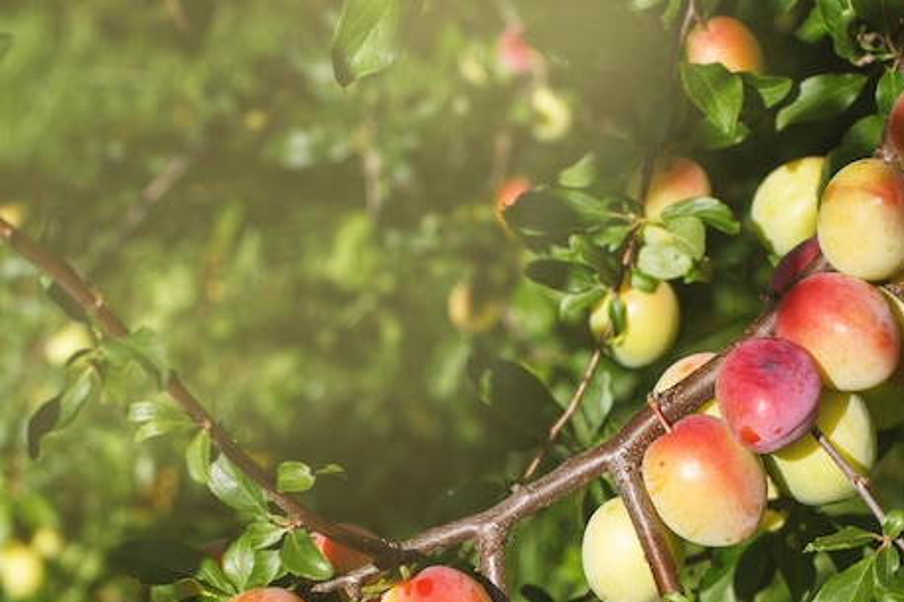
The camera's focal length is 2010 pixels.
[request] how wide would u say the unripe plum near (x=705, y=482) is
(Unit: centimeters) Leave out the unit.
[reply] 3.4
